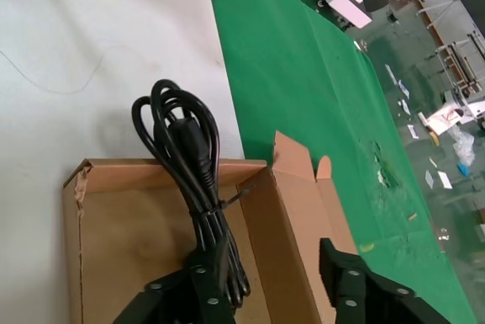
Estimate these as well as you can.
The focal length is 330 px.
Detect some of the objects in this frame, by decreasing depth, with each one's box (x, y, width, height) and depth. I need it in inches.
clear plastic bag: [447, 125, 28, 42], 176.1 in
open brown cardboard box: [63, 132, 293, 192], 10.4 in

